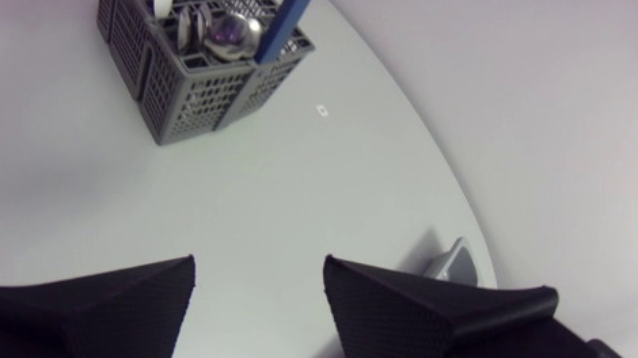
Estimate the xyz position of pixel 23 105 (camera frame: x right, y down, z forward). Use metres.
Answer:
(-0.291, -0.079, 0.196)

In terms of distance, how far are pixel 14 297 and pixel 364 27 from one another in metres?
0.704

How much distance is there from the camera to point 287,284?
0.999 feet

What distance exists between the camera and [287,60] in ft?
0.849

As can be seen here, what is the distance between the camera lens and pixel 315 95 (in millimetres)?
445

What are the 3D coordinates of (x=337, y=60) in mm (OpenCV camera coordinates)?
(38, -210, 521)

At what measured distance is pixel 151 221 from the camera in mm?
246

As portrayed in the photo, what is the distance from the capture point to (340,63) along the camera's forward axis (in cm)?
52.2

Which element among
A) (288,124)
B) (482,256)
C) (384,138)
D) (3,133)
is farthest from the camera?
(482,256)

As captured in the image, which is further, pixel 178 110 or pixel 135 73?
pixel 135 73

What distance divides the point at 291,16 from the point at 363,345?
20.4 cm

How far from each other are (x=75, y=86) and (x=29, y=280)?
20.5 centimetres

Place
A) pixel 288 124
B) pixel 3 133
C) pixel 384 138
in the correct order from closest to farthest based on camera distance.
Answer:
pixel 3 133 < pixel 288 124 < pixel 384 138

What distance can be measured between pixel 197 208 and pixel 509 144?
22.55 inches

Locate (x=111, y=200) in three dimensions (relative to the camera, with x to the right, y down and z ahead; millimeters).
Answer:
(-183, 19, 230)

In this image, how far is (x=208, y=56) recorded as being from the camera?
20.6cm

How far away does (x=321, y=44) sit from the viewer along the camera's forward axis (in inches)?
20.23

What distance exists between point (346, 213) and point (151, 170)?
238 millimetres

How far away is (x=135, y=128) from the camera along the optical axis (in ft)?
0.877

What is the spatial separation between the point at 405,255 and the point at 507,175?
320mm

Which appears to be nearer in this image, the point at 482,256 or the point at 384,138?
the point at 384,138

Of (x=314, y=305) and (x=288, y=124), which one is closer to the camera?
(x=314, y=305)

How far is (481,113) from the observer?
54.8 cm
